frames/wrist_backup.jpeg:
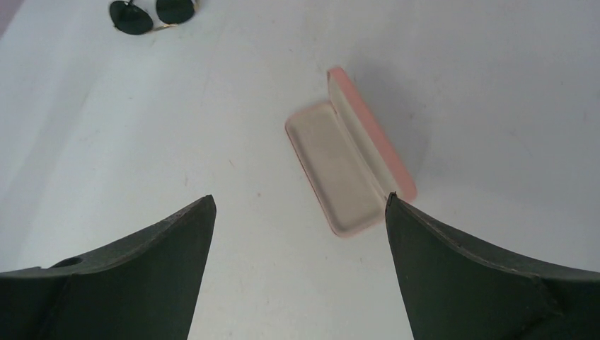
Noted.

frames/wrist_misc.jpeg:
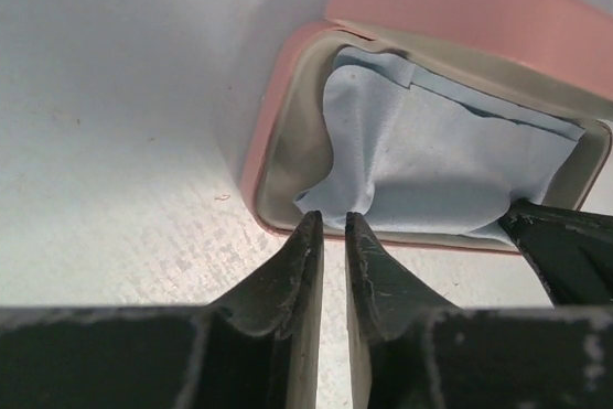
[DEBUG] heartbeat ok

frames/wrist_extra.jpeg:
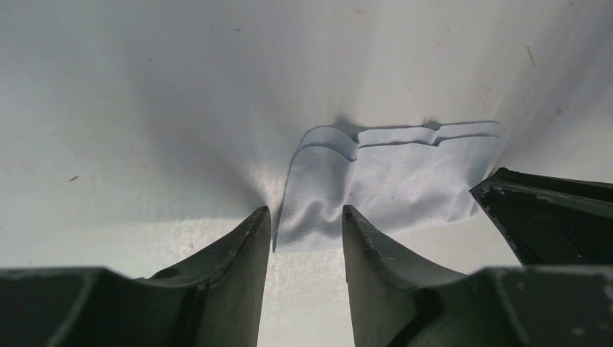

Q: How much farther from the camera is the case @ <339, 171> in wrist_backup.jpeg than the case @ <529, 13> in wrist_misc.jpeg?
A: 29.7 cm.
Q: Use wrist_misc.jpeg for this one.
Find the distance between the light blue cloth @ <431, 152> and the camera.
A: About 18.4 cm.
